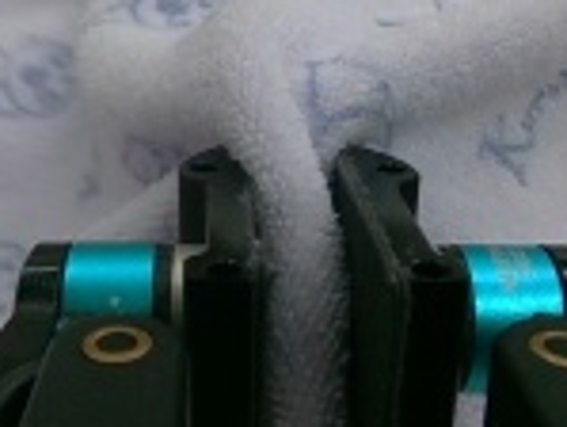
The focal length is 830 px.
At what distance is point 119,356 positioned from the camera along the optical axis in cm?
6.9

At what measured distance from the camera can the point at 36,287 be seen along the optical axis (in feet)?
0.274

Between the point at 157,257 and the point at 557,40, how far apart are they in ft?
0.245

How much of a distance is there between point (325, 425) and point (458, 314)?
0.024 m

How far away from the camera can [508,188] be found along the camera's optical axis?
0.127m

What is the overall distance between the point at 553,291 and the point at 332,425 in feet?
0.093

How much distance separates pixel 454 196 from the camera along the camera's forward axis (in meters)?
0.123

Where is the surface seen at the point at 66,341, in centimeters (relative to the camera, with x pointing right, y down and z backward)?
(-1.9, 1.1, -7.0)

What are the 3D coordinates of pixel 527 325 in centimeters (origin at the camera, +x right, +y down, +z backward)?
(2.1, 1.0, -7.6)

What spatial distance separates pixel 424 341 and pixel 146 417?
29mm

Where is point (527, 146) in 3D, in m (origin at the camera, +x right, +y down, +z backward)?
(0.037, -0.010, -0.129)

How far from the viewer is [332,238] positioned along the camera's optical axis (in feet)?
0.311

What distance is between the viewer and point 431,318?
3.09 inches

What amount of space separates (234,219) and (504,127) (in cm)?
5.5

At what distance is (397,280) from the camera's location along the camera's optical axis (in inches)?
3.17

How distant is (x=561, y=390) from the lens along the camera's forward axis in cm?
6.8

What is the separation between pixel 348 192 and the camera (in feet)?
0.310
